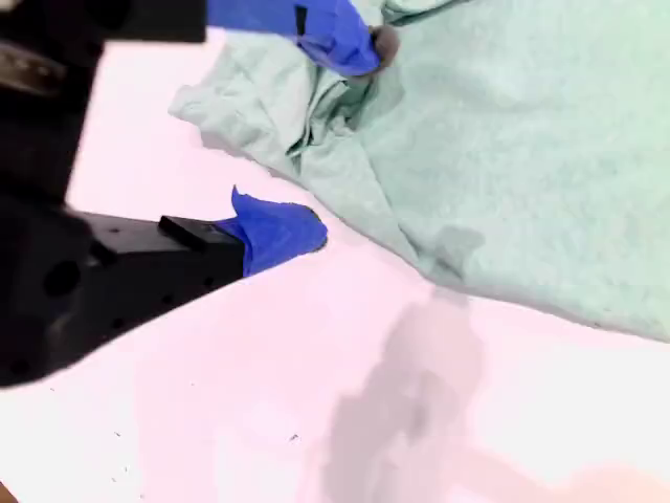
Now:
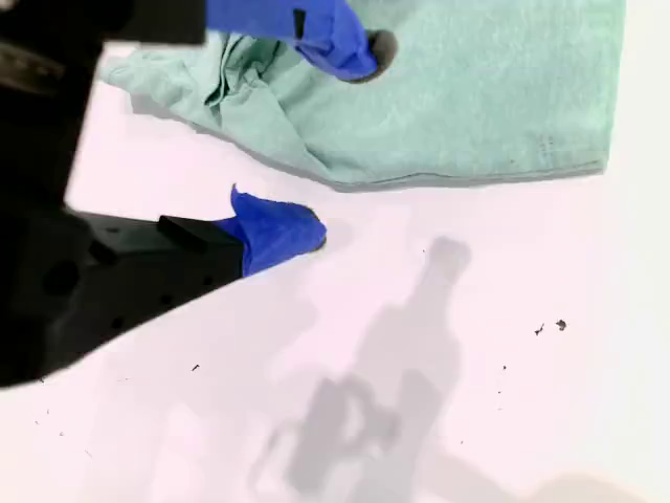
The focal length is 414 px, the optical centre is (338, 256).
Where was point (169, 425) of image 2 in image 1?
out of view
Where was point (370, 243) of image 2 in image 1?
[502, 317]
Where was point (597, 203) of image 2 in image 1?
out of view
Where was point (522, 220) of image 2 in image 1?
out of view
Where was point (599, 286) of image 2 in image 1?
out of view
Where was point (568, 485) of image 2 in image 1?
out of view
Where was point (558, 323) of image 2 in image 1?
out of view
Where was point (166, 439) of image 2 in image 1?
out of view
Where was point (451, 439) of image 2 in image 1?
out of view
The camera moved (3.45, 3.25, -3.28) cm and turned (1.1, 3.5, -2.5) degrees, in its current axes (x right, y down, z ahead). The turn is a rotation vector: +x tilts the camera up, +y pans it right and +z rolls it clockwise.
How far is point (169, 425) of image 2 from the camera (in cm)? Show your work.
In image 1: out of view, so can't triangulate
Estimated depth ≈ 22.9 cm
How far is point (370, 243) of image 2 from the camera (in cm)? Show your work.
In image 1: (502, 317)
Lens distortion: small
With the camera's turn undone = (502, 317) rotated by (-1.1, -3.5, 2.5) degrees = (471, 330)
Disparity in x = 471 - 370 = 101 px
Pixels from centre = 471 - 338 = 133 px
Depth = (focal length · move right - pixels from centre · move ahead) / disparity = (414 · 3.45 - 133 · (-3.28)) / 101 = (1428.3 - (-436.24)) / 101 = 1864.54 / 101 = 18.5 cm
